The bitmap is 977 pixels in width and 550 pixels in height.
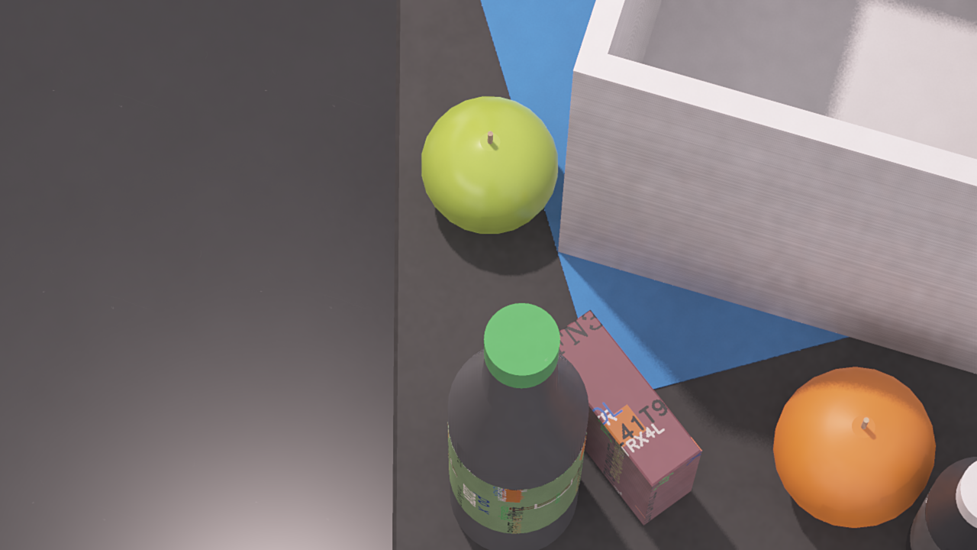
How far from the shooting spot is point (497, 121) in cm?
138.2

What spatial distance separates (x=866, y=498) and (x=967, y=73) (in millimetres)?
243

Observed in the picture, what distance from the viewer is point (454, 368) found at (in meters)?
1.405

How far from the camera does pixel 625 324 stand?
1411mm

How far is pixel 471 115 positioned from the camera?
138.5 centimetres

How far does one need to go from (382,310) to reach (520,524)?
3.029 feet

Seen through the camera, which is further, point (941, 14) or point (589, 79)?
point (941, 14)

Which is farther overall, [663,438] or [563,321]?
[563,321]

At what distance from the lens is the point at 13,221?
2.258 metres

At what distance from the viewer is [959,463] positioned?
1312 mm

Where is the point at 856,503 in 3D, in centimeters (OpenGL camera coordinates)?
(16.5, -10.3, -133.0)

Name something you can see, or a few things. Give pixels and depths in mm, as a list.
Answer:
- bottle (517, 434): 1222 mm

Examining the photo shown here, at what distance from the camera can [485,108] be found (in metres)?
1.387

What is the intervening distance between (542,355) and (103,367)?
1.101 metres

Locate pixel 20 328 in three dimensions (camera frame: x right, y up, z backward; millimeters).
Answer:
(-353, -41, -2230)

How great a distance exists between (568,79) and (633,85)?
241 mm

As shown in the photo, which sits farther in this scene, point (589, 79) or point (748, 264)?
point (748, 264)

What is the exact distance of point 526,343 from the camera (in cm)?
116.6
